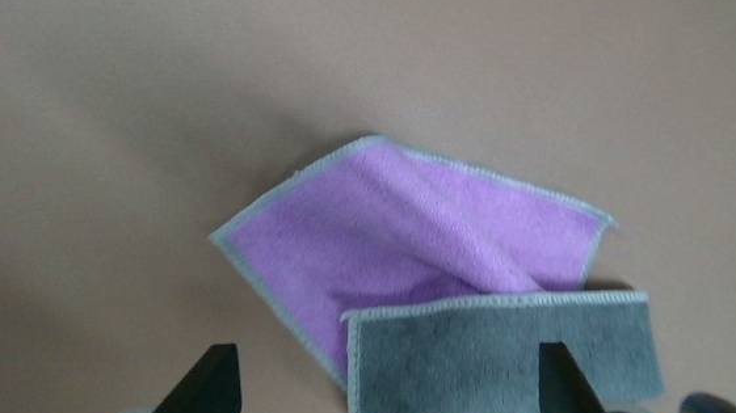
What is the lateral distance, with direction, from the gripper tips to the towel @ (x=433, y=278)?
1.7 centimetres to the right
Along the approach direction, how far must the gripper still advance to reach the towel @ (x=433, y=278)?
8.8 centimetres
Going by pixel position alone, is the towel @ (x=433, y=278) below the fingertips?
no
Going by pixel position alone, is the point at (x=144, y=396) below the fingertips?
yes
